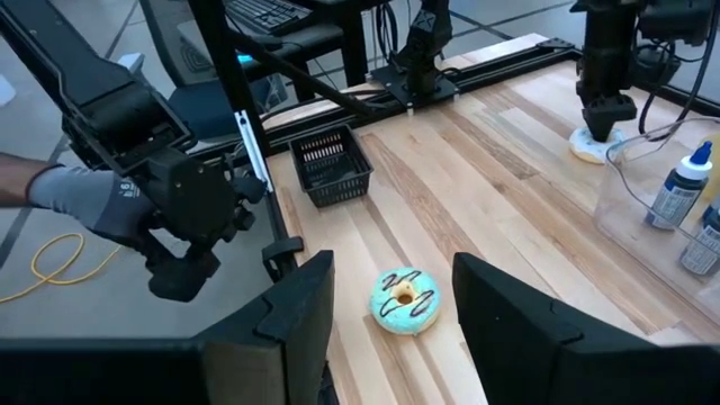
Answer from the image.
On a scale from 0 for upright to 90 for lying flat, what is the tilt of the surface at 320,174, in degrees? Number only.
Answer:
88
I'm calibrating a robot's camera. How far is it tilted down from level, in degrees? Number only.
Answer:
43
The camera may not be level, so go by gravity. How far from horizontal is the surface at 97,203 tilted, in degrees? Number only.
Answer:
37
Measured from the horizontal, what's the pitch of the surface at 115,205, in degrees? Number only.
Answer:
47
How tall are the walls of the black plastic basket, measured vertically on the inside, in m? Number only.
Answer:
0.04
